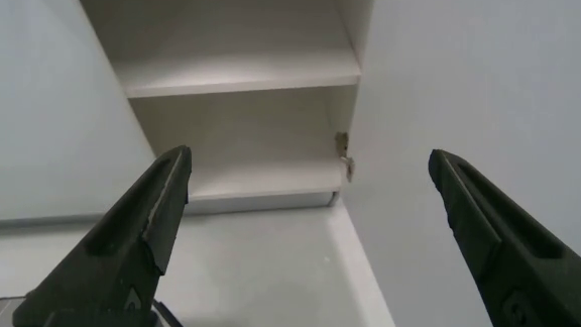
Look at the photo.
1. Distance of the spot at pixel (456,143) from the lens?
Around 317mm.
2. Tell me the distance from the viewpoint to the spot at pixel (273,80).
The camera is 532mm from the spot at pixel (273,80).
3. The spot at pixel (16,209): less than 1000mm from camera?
Yes.
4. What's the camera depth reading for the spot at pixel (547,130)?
215mm from the camera.
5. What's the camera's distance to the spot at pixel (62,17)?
Somewhere near 402mm.
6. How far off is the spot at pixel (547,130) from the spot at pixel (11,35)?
Estimated: 579mm.
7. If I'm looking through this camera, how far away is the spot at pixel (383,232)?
About 541mm from the camera.
